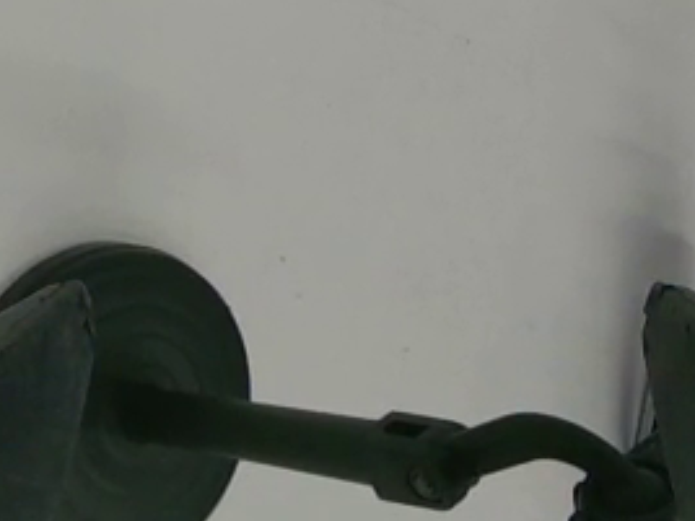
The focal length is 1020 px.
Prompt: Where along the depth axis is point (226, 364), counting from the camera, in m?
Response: 0.381

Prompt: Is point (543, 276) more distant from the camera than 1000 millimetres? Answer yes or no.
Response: No

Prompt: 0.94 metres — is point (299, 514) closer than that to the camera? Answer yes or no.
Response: Yes

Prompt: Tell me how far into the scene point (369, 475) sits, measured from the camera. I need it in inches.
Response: 10.6

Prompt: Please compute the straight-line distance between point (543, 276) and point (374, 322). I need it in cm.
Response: 14.3

